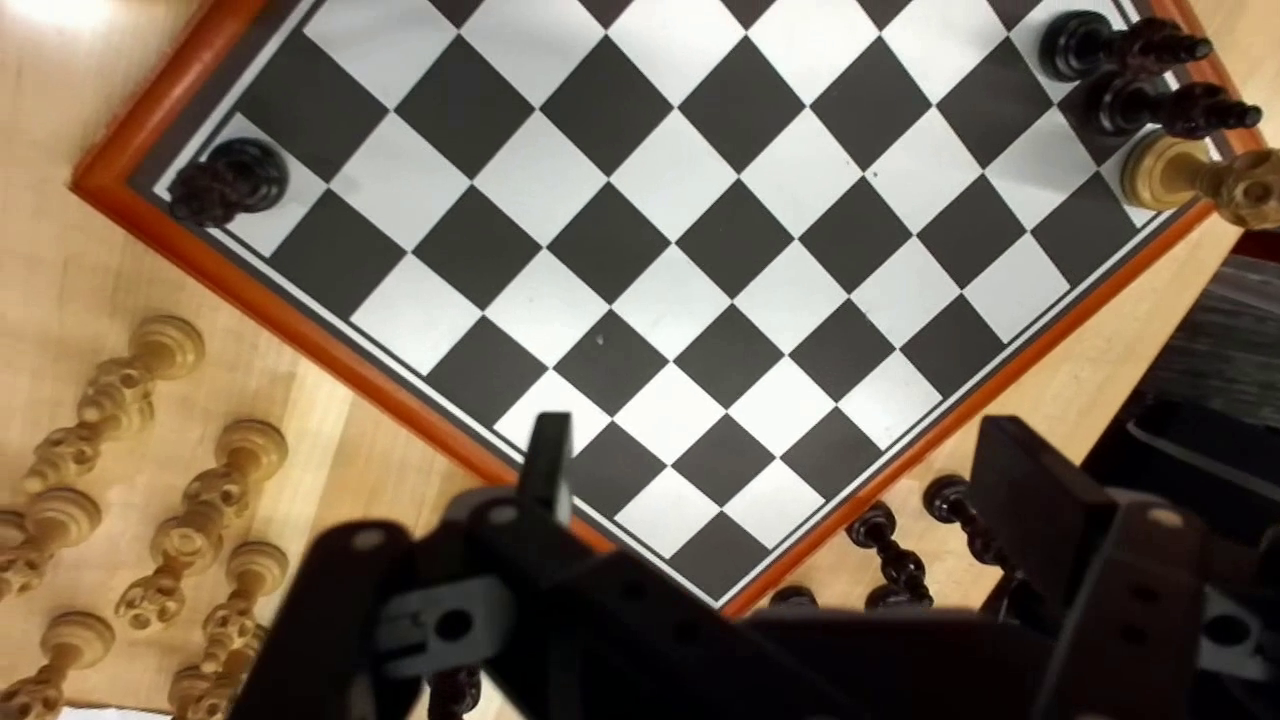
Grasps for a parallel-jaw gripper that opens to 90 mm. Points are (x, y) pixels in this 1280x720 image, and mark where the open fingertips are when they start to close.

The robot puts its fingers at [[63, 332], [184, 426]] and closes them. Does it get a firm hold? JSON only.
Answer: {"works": true}

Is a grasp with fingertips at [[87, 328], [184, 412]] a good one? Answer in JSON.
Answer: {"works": true}

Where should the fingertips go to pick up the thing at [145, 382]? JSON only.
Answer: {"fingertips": [[94, 324], [173, 421]]}

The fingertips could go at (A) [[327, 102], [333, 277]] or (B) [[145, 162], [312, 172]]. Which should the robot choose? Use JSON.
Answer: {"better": "B", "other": "misses"}

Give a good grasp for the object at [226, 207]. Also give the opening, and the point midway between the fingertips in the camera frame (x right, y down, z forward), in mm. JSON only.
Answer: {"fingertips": [[192, 98], [270, 262]], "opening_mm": 60, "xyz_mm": [-146, -63, 262]}

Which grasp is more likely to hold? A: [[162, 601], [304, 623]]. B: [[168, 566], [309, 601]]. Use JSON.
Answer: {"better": "A", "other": "slips"}

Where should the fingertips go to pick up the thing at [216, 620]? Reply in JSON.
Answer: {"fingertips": [[203, 561], [267, 656]]}

